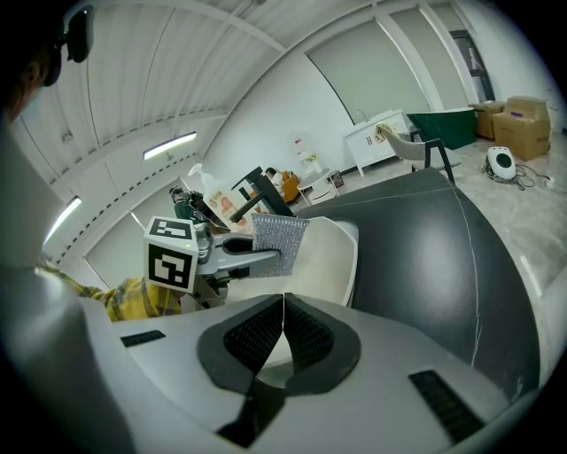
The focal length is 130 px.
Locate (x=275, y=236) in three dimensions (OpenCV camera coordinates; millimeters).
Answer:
(-15, 13, 210)

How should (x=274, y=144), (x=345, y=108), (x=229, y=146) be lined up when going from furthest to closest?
(x=229, y=146) > (x=274, y=144) > (x=345, y=108)

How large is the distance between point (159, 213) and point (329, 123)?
181.02 inches

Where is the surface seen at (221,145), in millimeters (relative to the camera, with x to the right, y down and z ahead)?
(-1793, -2321, 3235)

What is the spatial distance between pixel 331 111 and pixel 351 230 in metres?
2.869

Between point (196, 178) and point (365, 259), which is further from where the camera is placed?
point (196, 178)

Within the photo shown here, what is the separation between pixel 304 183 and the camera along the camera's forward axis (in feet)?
7.256

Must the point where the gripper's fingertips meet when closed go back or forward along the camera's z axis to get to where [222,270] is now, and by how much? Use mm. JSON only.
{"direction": "forward", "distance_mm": 58}

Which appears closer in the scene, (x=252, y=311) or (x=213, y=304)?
(x=252, y=311)

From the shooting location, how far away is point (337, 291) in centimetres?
21.4

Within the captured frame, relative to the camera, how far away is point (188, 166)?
341.1cm

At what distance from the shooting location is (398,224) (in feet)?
0.535

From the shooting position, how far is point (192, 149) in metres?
3.153

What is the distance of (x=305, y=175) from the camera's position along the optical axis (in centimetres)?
290.5

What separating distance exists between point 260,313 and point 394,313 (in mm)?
123

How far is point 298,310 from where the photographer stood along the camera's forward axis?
0.264 ft

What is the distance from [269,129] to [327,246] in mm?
3216

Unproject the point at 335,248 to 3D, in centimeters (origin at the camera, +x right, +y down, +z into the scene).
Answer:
(9.6, 3.9, 24.2)

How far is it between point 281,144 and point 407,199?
10.161 feet

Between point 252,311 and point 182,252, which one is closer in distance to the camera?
point 252,311

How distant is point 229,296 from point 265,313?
26.0cm

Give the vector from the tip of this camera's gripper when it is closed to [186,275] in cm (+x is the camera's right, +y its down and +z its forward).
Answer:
(-10.6, 0.2, 2.4)

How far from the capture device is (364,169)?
2202 millimetres

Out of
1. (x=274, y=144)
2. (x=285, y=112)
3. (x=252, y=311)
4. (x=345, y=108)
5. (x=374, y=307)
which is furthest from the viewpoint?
(x=274, y=144)

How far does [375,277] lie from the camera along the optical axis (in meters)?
0.134

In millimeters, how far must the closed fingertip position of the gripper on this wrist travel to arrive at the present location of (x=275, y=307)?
19

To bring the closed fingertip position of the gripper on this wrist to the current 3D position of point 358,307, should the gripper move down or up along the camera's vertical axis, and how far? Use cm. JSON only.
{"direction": "down", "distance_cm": 3.2}
